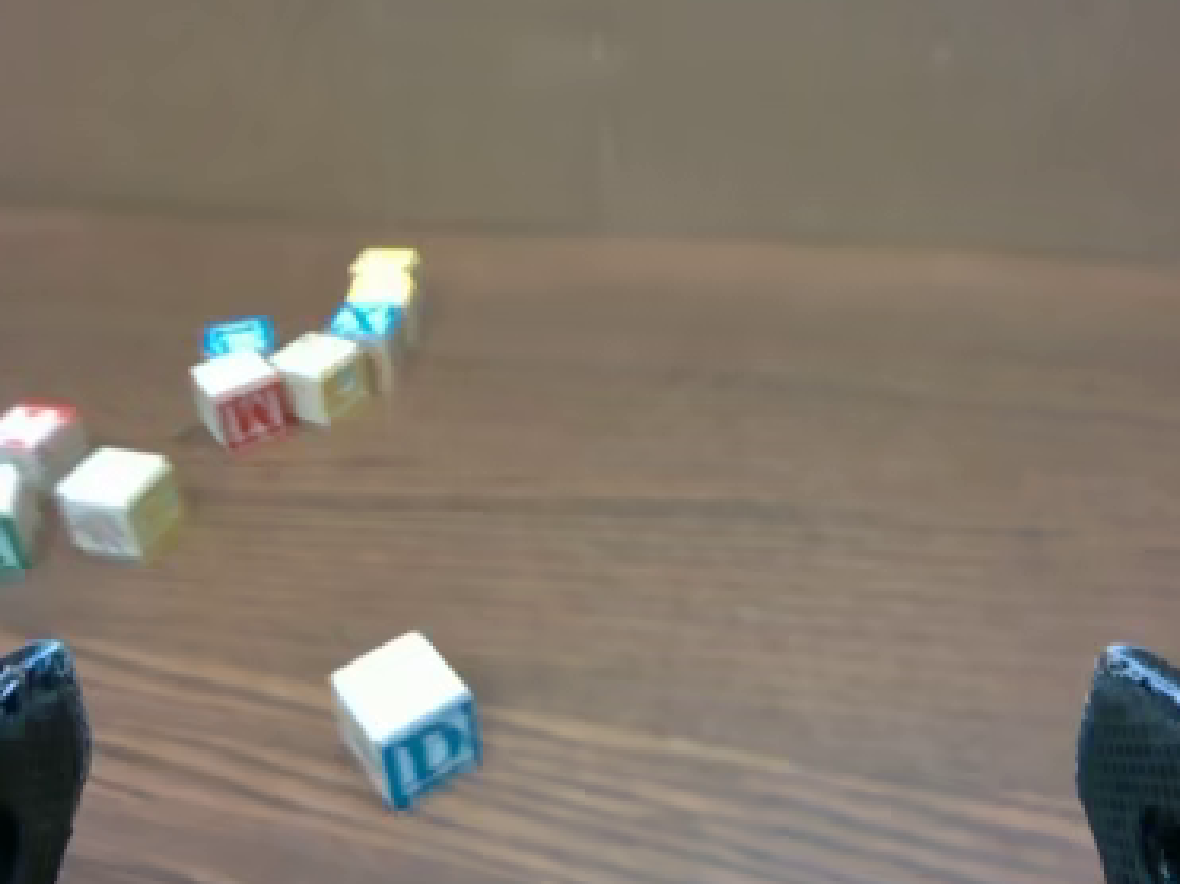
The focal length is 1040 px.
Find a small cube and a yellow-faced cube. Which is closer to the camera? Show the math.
Small cube: at (405, 697), depth ≈ 29.0 cm
Yellow-faced cube: at (319, 364), depth ≈ 46.3 cm
Compare the depths: 29.0 < 46.3
Answer: small cube
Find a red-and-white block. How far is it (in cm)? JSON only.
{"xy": [30, 440], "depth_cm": 42.0}
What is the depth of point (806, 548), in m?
0.380
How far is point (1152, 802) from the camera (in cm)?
8.3
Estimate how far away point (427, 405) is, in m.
0.482
